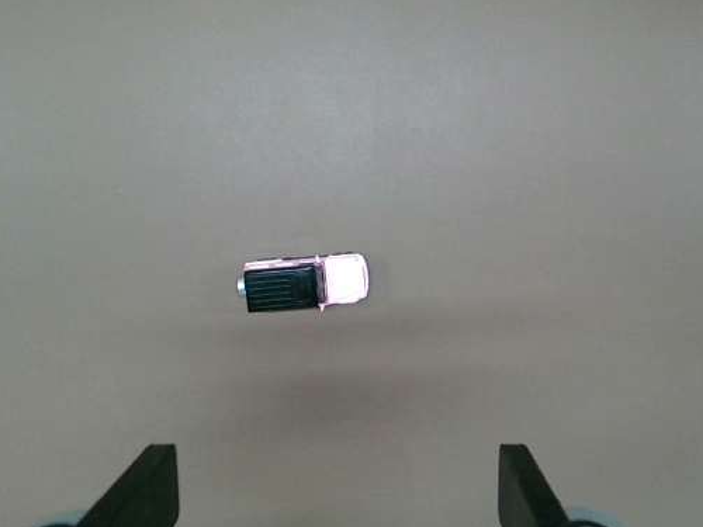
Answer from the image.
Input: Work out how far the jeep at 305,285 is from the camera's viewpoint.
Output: 54.4 cm
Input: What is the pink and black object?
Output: A toy car
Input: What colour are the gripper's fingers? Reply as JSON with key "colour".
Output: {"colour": "black"}
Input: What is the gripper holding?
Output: Nothing
